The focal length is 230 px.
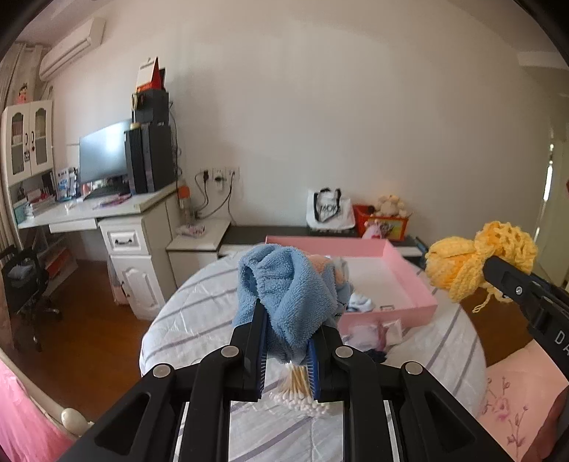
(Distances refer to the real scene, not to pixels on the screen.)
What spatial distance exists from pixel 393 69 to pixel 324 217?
1208 mm

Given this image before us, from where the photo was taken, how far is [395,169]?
1.489m

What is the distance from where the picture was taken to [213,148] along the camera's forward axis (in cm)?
141.6

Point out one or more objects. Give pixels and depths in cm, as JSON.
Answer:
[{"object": "round striped table", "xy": [195, 323], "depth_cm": 32.2}, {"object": "monitor", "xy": [102, 158], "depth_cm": 124.5}, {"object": "light blue fleece cloth", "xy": [287, 287], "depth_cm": 10.4}]

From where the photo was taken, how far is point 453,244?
18.6 centimetres

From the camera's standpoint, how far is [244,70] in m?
1.216

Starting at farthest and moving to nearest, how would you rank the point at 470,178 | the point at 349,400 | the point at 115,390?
the point at 470,178, the point at 115,390, the point at 349,400

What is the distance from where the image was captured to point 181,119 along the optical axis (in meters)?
1.321

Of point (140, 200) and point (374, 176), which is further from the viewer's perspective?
point (374, 176)

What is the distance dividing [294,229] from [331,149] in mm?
588

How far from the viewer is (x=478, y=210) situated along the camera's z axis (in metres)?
1.603

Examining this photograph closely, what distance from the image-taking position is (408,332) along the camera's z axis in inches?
11.93

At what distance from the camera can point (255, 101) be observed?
130.6cm

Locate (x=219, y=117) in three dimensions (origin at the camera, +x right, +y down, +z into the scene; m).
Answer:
(-0.418, -0.749, 1.336)

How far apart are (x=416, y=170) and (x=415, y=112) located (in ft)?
1.482

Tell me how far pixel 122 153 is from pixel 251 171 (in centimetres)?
93.9

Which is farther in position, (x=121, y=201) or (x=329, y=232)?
(x=329, y=232)

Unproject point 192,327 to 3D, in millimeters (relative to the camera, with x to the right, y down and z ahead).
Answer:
(-143, 148, 314)
